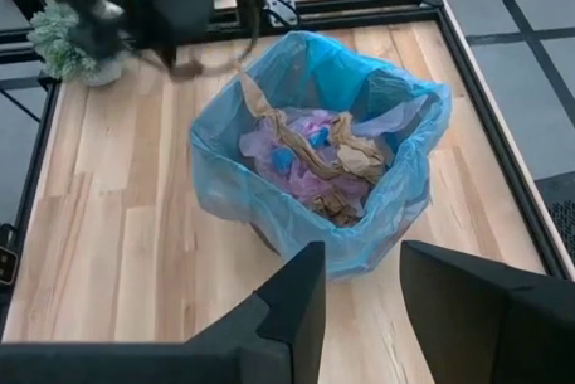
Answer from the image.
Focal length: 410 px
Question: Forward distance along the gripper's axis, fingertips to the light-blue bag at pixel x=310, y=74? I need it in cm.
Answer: 39.7

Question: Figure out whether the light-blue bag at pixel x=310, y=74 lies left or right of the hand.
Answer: left

